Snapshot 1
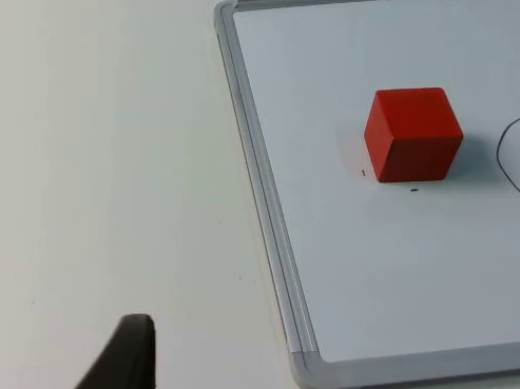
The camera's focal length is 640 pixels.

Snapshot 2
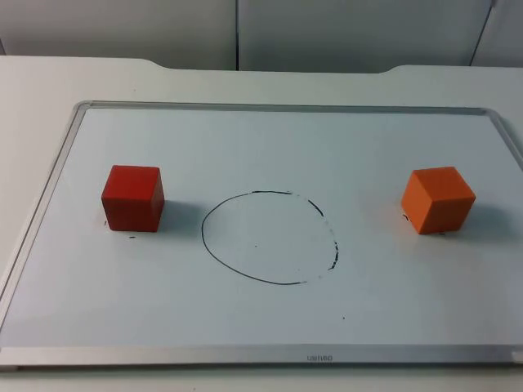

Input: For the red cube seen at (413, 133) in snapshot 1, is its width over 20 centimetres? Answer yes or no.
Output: no
